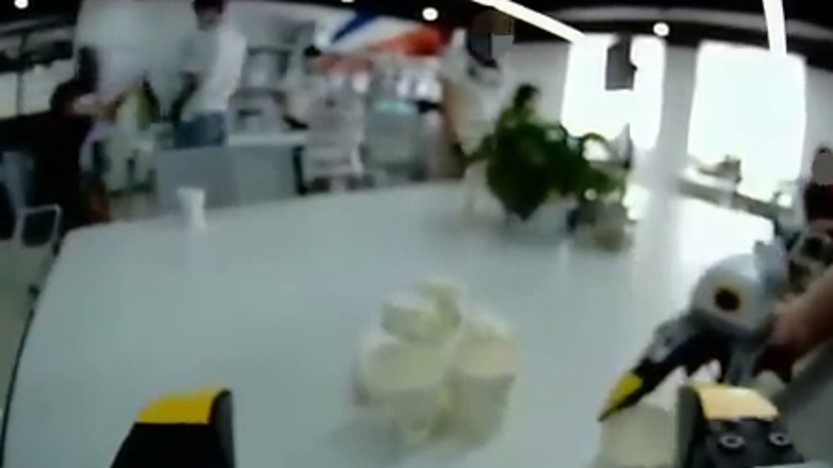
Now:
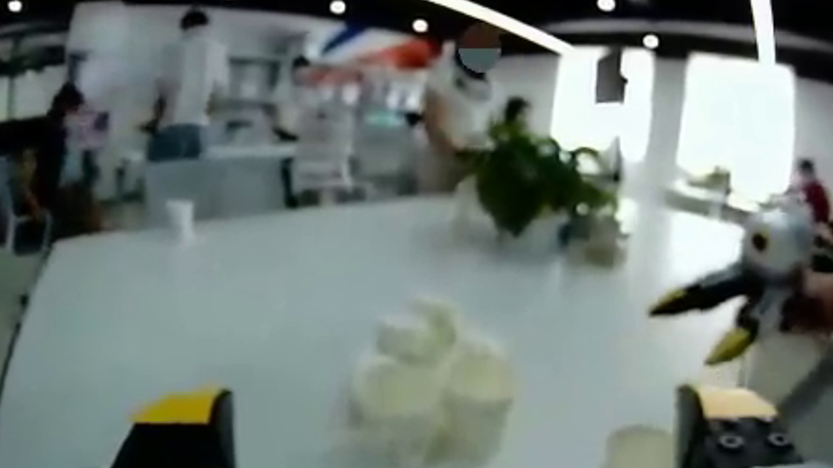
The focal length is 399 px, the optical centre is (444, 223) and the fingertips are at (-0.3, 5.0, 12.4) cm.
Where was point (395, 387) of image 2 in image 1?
[400, 366]
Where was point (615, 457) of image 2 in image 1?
[615, 441]
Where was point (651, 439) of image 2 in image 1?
[650, 417]
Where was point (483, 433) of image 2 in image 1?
[486, 410]
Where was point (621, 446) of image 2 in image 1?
[620, 425]
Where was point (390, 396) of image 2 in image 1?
[395, 375]
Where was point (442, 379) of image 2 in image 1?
[447, 358]
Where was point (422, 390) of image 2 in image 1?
[426, 369]
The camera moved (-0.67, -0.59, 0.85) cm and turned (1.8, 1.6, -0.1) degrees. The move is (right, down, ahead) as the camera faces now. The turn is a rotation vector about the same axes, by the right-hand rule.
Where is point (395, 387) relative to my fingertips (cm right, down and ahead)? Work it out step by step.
In image 1: (400, 366)
Lens distortion: small
Corrected for the turn = (400, 366) rotated by (-1.8, -1.6, 0.1) degrees = (388, 381)
Disparity in x = 388 - 395 = -7 px, too small to triangulate
Depth by eye ~ 31.8 cm
Right of the camera ~ -4.2 cm
Down from the camera ~ 13.9 cm
From the fingertips = (right, down, depth) - fingertips = (-4.2, 13.9, 31.8) - (-0.3, 5.0, 12.4) = (-3.9, 8.9, 19.4) cm
Between the fingers? no
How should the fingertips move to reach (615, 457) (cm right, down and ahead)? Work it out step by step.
In image 1: (615, 441)
Lens distortion: too large to triangulate
Depth by eye ~ 24.3 cm
Right of the camera ~ 13.0 cm
Down from the camera ~ 17.7 cm
From the fingertips = (right, down, depth) - fingertips = (13.0, 17.7, 24.3) - (-0.3, 5.0, 12.4) = (13.3, 12.7, 11.9) cm
Between the fingers? no
